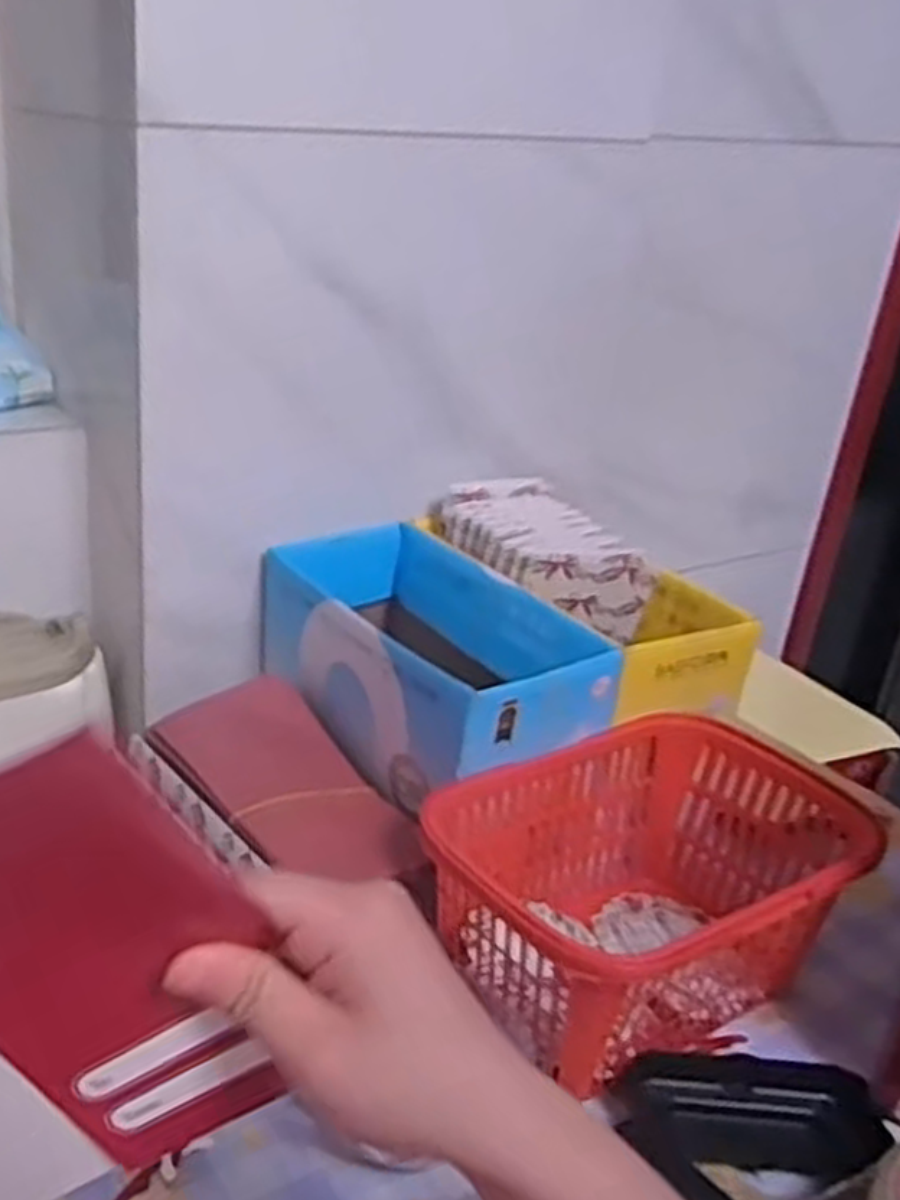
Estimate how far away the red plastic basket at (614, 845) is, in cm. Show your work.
Endpoints: (465, 978), (868, 805)
Actual span ≈ 23.3 cm
Span in pixels = √((868 - 465)² + (978 - 805)²) = 439 px
Focal length ≈ 1120 px
Distance from the camera = focal length · actual span / span in pixels = 1120 · 23.3 / 439 = 59.4 cm
